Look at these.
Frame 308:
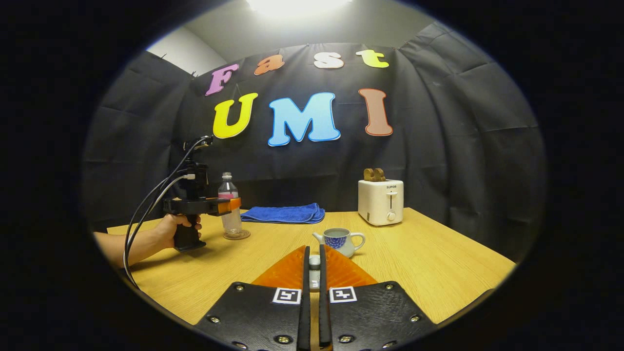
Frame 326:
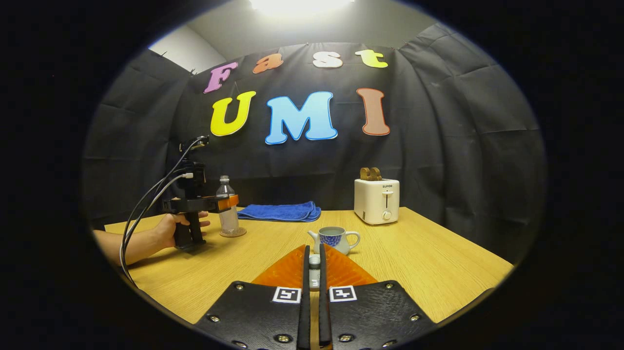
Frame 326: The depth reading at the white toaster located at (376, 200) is 46.3 centimeters.
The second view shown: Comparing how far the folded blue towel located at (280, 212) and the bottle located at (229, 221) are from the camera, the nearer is the bottle.
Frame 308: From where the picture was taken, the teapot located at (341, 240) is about 27.9 centimeters away.
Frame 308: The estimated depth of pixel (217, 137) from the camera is 73.9 centimeters.
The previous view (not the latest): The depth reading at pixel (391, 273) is 20.8 centimeters.
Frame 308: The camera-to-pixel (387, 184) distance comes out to 45.1 centimeters.
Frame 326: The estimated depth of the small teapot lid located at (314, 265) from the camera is 10.2 centimeters.
